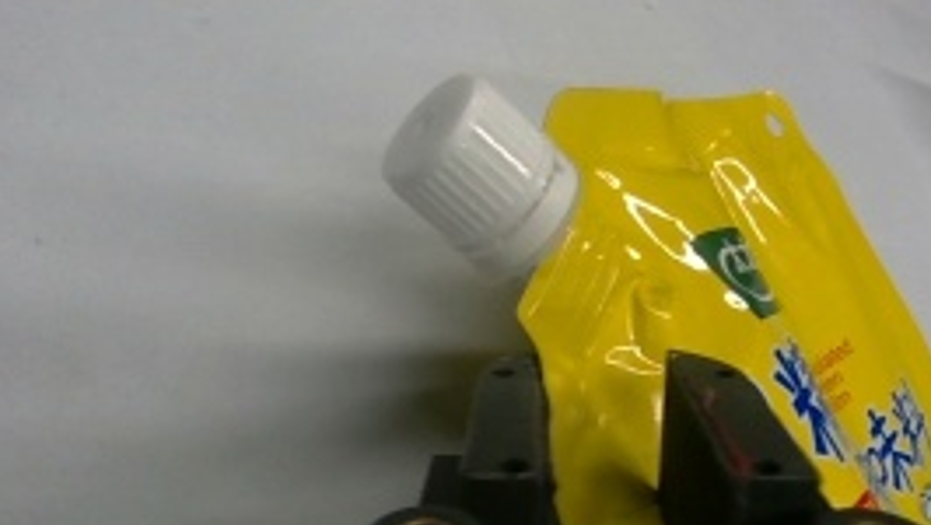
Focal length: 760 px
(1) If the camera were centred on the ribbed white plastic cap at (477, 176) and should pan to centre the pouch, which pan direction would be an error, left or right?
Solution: left
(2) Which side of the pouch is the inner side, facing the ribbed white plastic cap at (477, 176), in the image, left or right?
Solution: left
